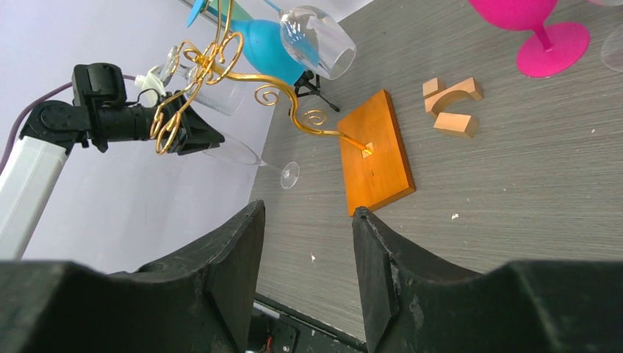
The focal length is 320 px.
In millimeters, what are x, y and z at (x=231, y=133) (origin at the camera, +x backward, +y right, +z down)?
(-941, -242, -130)

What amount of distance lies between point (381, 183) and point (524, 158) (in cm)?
19.7

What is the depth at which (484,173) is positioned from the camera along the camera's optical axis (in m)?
0.407

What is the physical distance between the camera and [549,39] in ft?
1.260

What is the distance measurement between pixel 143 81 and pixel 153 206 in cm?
33.8

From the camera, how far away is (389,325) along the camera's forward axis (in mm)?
78

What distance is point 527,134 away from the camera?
1.256 feet

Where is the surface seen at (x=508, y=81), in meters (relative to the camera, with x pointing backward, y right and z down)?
(-0.423, 0.263, -0.128)

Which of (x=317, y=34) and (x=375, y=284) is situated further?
(x=317, y=34)

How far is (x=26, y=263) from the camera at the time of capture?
0.116 ft

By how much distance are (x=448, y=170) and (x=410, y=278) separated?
0.417m

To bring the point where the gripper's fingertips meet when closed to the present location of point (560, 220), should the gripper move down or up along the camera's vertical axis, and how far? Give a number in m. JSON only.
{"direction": "down", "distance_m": 0.028}

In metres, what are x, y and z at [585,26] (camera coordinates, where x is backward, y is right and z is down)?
(-0.374, 0.323, -0.179)

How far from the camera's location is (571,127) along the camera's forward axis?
1.148ft

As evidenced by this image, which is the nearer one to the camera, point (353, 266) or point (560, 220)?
point (560, 220)

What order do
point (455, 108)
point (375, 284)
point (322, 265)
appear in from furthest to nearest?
point (322, 265)
point (455, 108)
point (375, 284)

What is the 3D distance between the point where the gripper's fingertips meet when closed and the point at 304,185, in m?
0.548

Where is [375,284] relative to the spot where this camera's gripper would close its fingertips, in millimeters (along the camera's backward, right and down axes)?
(55, 22, 15)

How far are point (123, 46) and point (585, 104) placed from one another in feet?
2.959

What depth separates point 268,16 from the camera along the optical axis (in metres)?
0.901

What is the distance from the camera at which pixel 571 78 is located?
14.43 inches

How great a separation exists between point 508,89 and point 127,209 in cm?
80.0

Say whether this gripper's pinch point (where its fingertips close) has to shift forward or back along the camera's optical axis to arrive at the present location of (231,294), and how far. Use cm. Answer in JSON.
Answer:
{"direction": "back", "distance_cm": 5.6}

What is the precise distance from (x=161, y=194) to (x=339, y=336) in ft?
1.850

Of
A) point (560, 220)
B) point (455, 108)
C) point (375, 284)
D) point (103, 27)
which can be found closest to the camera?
point (375, 284)

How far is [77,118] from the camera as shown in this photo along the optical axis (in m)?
0.455

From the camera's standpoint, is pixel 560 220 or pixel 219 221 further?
pixel 219 221
